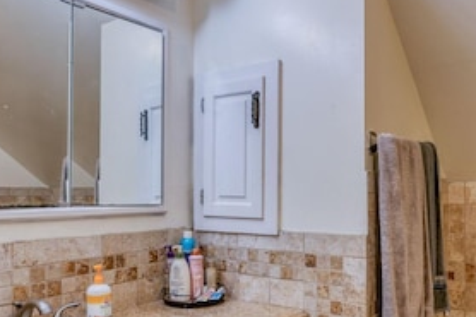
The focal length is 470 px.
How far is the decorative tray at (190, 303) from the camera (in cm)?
179.9
